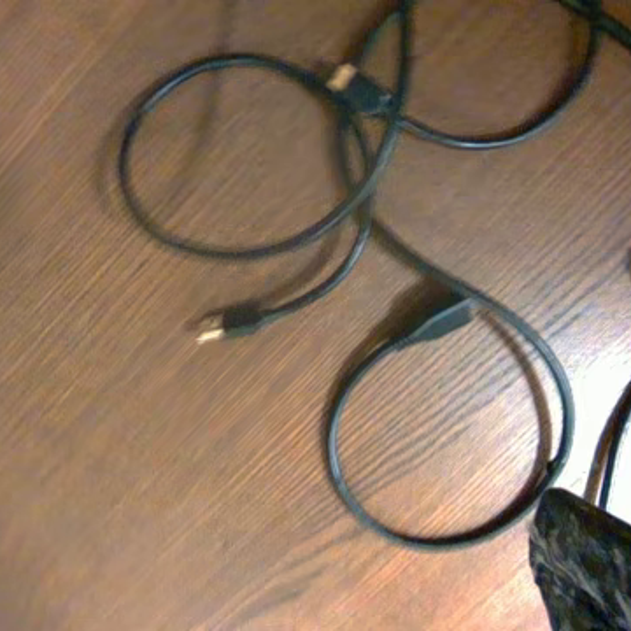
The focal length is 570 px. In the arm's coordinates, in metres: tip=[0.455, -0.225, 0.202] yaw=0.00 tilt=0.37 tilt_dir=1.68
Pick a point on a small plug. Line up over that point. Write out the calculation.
Small plug: pixel (235, 323)
Spot straight below the gripper: (280, 355)
Gap right in the image: about -0.023 m
Gap up in the image: about 0.017 m
Image right, in the arm's axes = (cos(yaw), sin(yaw)) = (cos(0.00), sin(0.00)) = (1.000, 0.000)
Image up, in the arm's axes = (-sin(yaw), cos(yaw)) = (0.000, 1.000)
Move = gap right * image right + gap up * image up = -0.023 * (1.000, 0.000) + 0.017 * (0.000, 1.000) = (-0.023, 0.017) m
New position = tip + move = (0.455, -0.225) + (-0.023, 0.017) = (0.432, -0.208) m
Distance to move = sqrt((-0.023)^2 + 0.017^2) = 0.029 m
Already lined up (within 0.02 m)? 0.029 >= 0.02, so no
